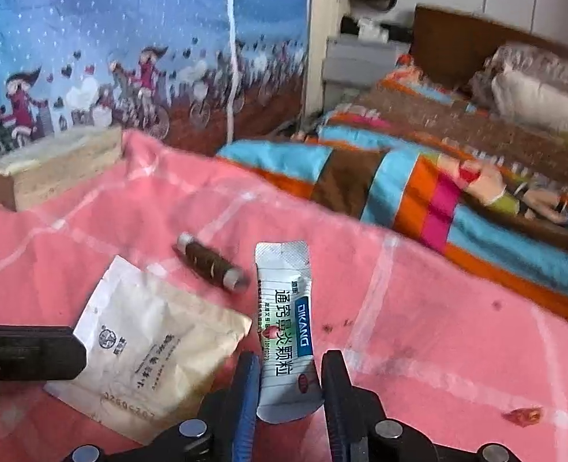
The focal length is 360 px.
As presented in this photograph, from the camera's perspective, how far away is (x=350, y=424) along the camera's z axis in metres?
0.074

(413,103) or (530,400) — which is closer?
(530,400)

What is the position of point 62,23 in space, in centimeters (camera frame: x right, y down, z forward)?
(-46.6, -46.1, 55.6)

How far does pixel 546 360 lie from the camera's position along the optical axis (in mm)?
135

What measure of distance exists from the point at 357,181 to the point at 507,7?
7.243 ft

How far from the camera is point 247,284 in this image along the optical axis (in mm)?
167

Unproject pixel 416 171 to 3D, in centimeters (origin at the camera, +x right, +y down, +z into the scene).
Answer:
(18.0, -8.4, 45.9)

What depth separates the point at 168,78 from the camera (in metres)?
0.874

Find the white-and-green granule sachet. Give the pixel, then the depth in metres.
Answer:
[285, 329], 0.122 metres

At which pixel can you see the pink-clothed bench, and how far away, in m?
(433, 346), 0.141 m

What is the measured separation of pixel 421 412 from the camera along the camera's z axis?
11.2 centimetres

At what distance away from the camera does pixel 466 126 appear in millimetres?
1076

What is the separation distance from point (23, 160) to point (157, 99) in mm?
706

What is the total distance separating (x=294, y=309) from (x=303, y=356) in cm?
1.9

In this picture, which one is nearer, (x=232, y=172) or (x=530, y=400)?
(x=530, y=400)

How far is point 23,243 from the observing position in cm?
19.0

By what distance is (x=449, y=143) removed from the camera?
0.845m

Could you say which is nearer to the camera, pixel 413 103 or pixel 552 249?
pixel 552 249

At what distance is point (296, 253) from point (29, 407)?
0.422ft
